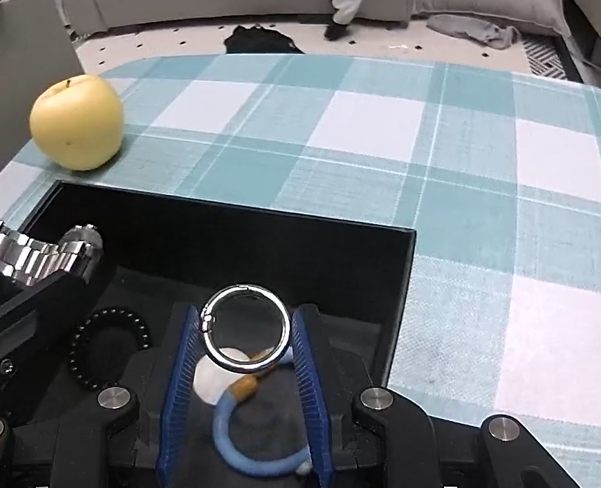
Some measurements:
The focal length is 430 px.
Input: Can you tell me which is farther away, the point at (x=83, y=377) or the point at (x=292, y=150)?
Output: The point at (x=292, y=150)
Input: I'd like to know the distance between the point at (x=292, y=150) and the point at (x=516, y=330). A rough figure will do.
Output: 19cm
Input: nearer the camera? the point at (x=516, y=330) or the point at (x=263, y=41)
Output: The point at (x=516, y=330)
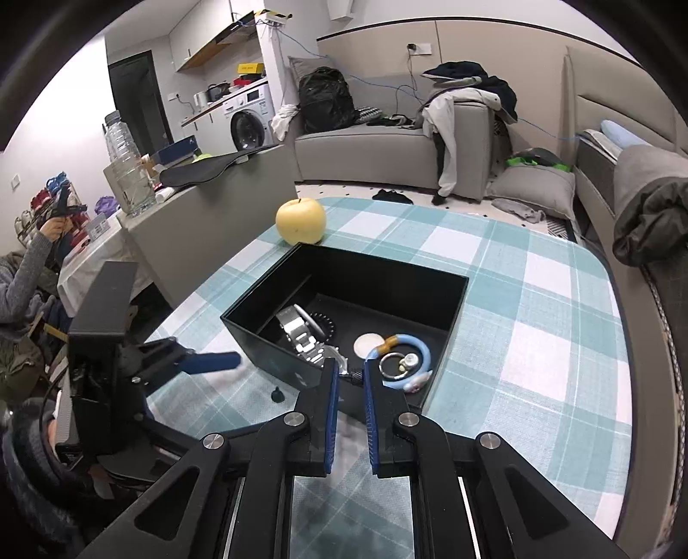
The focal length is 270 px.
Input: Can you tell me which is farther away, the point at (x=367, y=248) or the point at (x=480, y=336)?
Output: The point at (x=367, y=248)
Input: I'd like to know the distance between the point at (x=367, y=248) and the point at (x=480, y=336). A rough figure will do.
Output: 20cm
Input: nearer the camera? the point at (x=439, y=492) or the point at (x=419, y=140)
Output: The point at (x=439, y=492)
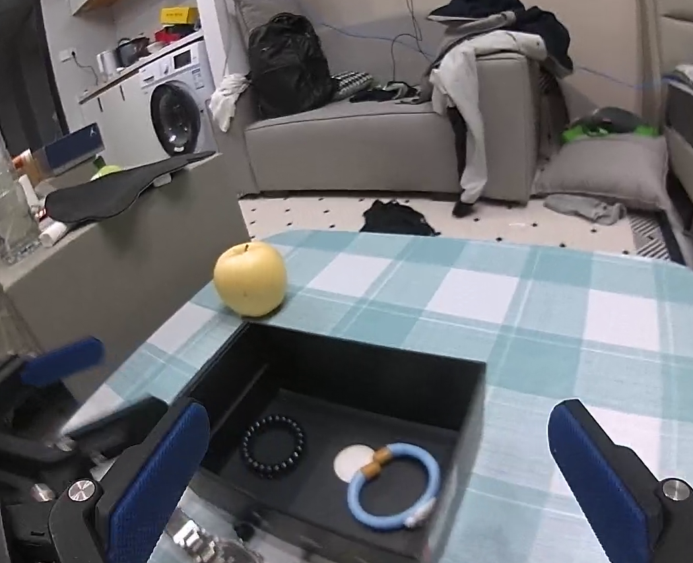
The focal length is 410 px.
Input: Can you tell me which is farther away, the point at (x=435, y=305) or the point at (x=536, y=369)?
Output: The point at (x=435, y=305)
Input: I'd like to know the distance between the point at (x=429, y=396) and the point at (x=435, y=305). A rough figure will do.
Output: 15cm
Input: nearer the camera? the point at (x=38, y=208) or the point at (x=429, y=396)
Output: The point at (x=429, y=396)
